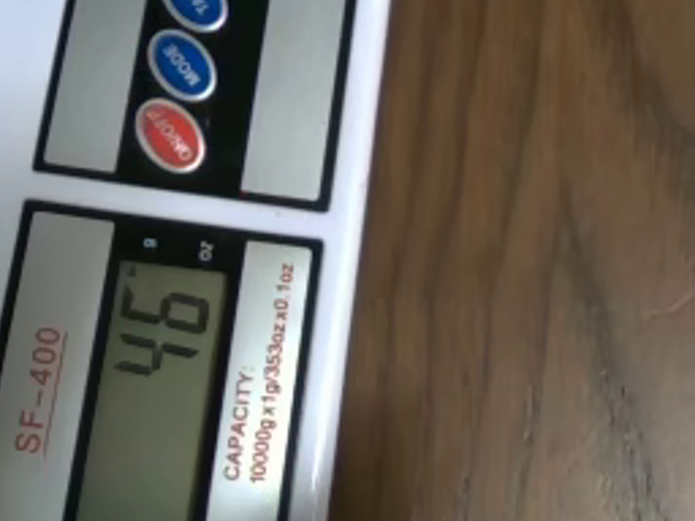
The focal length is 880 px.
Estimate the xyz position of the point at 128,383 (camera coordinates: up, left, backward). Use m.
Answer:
(-0.022, 0.039, -0.156)

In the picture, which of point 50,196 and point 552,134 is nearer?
point 50,196

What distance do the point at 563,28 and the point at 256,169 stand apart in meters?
0.074

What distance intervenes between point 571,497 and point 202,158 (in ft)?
0.311

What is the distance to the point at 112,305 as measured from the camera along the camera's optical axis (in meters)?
0.159

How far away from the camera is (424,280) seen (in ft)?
0.585

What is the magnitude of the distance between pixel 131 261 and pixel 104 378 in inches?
0.86

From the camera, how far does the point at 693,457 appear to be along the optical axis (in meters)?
0.170

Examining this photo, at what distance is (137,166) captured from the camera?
16.4 cm

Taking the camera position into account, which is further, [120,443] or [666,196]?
[666,196]

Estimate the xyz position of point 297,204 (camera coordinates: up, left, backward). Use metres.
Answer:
(0.010, 0.010, -0.166)

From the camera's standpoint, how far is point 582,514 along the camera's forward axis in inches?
6.61

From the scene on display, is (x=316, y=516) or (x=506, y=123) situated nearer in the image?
(x=316, y=516)

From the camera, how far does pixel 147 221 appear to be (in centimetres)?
16.3

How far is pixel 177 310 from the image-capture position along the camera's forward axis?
16.0 centimetres

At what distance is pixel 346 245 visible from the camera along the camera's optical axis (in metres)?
0.166

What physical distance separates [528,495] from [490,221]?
0.054 meters

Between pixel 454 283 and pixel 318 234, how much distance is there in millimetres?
31

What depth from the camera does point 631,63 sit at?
7.37 inches

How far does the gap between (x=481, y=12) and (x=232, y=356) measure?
0.092 m

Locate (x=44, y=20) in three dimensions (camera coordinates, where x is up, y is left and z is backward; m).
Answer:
(0.047, 0.059, -0.169)
